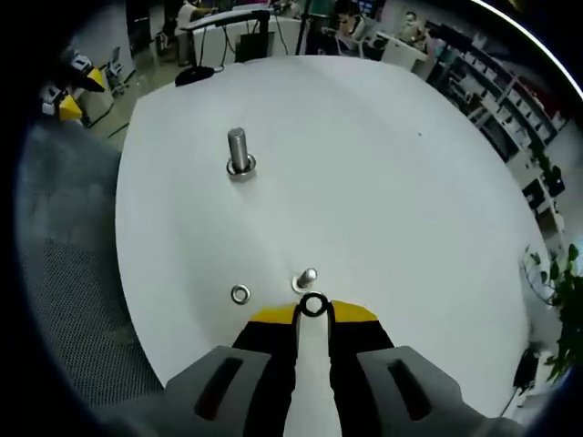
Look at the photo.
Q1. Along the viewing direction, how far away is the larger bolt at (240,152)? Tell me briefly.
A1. Seen from the camera, the larger bolt at (240,152) lies at a depth of 7.7 in.

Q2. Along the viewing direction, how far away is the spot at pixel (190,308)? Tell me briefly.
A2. Seen from the camera, the spot at pixel (190,308) lies at a depth of 6.1 in.

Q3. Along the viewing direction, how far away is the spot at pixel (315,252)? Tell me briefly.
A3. Seen from the camera, the spot at pixel (315,252) lies at a depth of 8.0 in.

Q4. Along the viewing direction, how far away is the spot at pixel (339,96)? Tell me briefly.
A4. Seen from the camera, the spot at pixel (339,96) lies at a depth of 14.5 in.

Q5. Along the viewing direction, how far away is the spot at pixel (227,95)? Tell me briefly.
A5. Seen from the camera, the spot at pixel (227,95) lies at a depth of 12.7 in.

